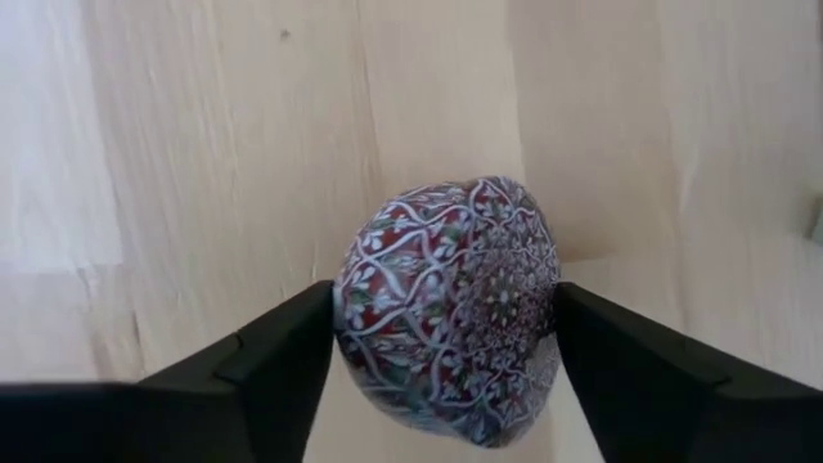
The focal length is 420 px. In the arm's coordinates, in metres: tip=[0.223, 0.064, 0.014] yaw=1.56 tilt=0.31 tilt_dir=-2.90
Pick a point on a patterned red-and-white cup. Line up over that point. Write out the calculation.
Patterned red-and-white cup: pixel (450, 309)
Spot straight below the gripper: (449, 300)
Offset right in the image ≈ -0.001 m
Offset up in the image ≈ 0.004 m
Image right, in the arm's axes = (cos(yaw), sin(yaw)) = (cos(1.56), sin(1.56)) = (0.011, 1.000)
Image up, in the arm's axes = (-sin(yaw), cos(yaw)) = (-1.000, 0.011)
Move = offset right × image right + offset up × image up = -0.001 × (0.011, 1.000) + 0.004 × (-1.000, 0.011) = (-0.004, -0.001) m
New position = tip + move = (0.223, 0.064) + (-0.004, -0.001) = (0.219, 0.063) m
Distance to move = √((-0.004)² + (-0.001)²) = 0.004 m
Lined up already (within 0.02 m)? 0.004 < 0.02, so yes
